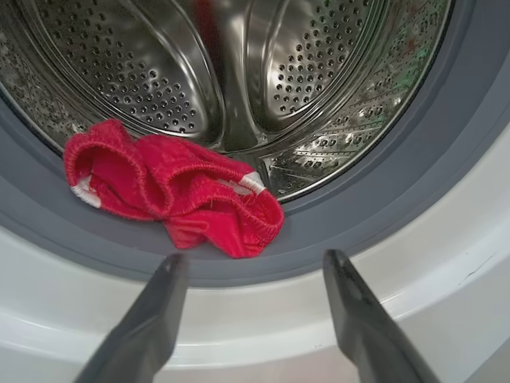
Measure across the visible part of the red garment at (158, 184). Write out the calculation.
True size ~ 13.9 cm
Edge pixels: (64, 147), (278, 232)
Apparent size = sqrt((278 - 64)**2 + (232 - 147)**2) = 230 px
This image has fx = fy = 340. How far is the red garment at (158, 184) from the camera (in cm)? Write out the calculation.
Distance from the camera = focal length * true size / apparent size = 340 * 13.9 / 230 = 20.5 cm
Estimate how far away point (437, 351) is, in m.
0.334
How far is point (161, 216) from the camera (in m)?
0.214
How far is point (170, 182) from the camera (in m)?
0.211
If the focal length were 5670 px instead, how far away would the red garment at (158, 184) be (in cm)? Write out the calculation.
Distance from the camera = focal length * true size / apparent size = 5670 * 13.9 / 230 = 342.7 cm
